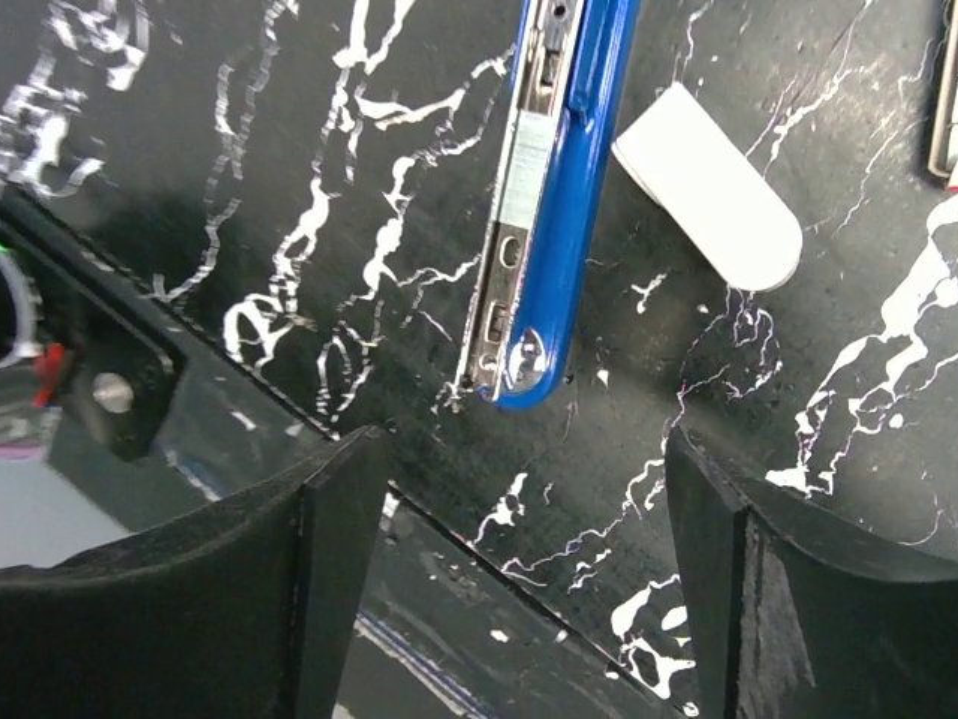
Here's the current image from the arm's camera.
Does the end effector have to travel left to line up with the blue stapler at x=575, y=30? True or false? False.
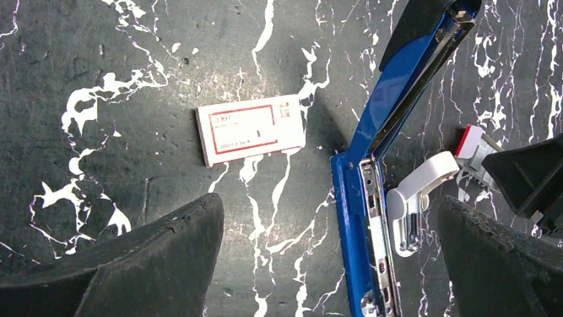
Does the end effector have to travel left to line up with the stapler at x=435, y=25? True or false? False.
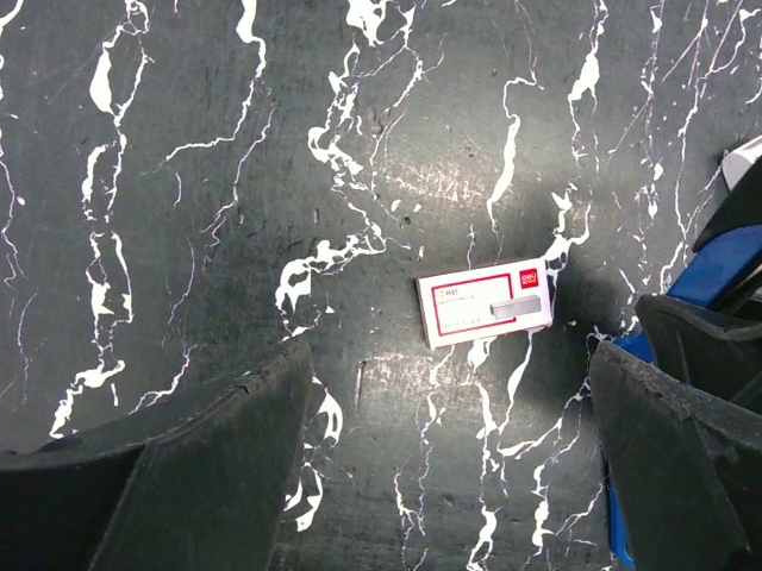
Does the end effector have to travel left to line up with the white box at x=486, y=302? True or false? False.
